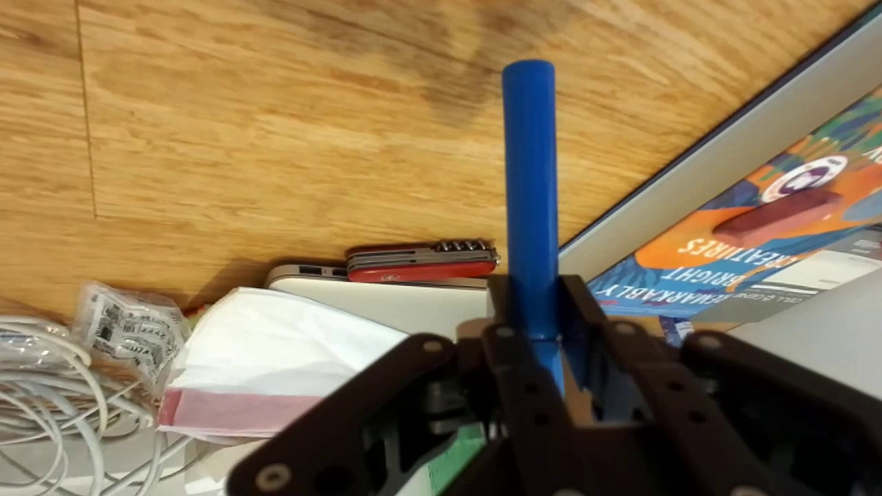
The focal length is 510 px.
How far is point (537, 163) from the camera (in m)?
0.156
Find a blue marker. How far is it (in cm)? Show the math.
Position in the image: (530, 173)
Endpoints: (506, 202), (556, 200)
Apparent size = √((556 − 506)² + (202 − 200)²) = 50 px
Real size ≈ 1.6 cm
Distance from the camera = focal length × real size ÷ apparent size = 510 × 1.6 ÷ 50 = 16.3 cm
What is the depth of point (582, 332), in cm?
13.5
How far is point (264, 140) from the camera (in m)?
0.203
